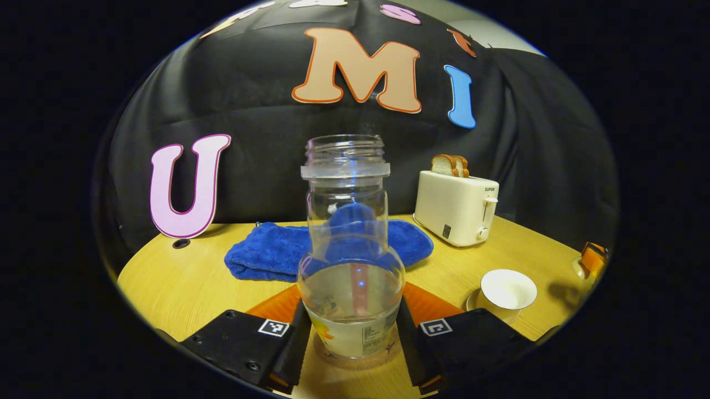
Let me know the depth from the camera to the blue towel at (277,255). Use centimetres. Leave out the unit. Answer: 23.7
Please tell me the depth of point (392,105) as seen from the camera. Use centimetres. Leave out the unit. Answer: 41.7
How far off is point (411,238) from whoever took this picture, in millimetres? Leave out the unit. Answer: 289
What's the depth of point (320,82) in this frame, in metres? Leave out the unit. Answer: 0.340
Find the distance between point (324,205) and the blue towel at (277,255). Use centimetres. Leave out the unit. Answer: 20.9
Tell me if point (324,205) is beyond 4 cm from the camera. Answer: yes
